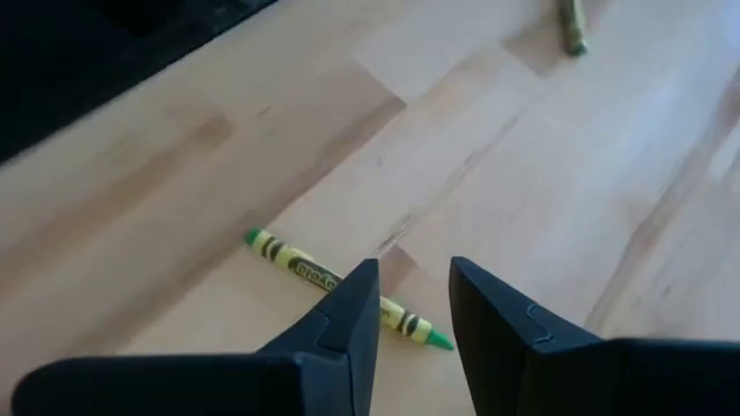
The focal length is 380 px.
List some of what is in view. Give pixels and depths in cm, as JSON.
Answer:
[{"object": "green crayon", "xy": [313, 272], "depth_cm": 15.0}]

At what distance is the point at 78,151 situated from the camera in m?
0.16

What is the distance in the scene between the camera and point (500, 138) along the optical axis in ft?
0.61

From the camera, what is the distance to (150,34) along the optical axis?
0.18 m

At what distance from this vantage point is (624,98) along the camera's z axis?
8.03 inches

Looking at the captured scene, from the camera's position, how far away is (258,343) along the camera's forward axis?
140 mm

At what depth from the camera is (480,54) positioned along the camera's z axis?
202 mm

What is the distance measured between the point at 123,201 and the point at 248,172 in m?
0.05

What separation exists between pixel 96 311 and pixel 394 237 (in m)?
0.12

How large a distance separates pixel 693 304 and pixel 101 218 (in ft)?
0.84

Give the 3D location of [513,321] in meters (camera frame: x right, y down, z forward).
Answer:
(0.024, 0.020, 0.066)

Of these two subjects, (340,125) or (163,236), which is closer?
(163,236)

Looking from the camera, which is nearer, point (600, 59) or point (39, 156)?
point (39, 156)

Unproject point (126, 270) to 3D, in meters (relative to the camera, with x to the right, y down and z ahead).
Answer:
(-0.096, 0.024, 0.143)

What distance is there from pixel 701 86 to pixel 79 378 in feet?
0.96

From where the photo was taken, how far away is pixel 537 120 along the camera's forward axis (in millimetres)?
191

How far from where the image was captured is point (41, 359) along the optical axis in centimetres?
13.0

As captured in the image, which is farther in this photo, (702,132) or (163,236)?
(702,132)
